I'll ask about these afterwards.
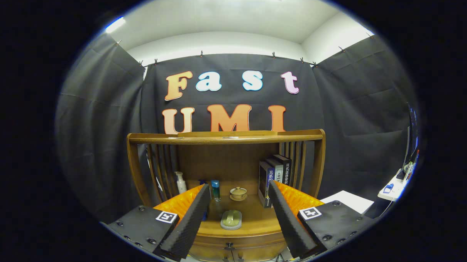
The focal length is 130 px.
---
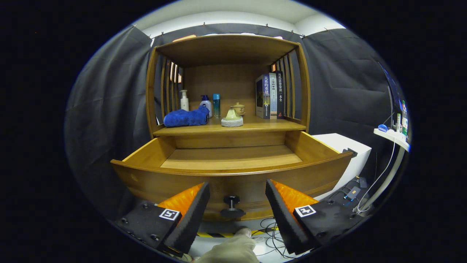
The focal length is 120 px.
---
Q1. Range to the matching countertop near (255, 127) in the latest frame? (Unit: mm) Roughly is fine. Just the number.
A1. 359

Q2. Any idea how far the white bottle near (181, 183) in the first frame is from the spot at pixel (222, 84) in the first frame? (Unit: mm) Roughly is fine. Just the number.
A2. 922

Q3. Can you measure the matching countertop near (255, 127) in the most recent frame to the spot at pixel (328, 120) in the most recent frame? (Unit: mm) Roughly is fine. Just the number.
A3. 1054

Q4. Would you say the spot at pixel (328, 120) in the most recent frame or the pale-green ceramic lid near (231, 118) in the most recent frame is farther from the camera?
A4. spot at pixel (328, 120) in the most recent frame

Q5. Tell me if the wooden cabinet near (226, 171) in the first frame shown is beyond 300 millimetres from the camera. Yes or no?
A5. yes

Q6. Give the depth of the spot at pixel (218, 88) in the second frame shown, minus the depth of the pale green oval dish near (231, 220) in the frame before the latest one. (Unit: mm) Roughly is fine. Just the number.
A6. 281

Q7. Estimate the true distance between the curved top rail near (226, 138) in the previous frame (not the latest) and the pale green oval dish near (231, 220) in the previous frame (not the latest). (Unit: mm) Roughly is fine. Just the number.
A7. 334

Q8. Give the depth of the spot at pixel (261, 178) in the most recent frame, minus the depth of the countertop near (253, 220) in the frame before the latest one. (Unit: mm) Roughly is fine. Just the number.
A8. -215

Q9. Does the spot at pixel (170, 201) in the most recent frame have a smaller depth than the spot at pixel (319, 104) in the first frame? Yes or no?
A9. yes

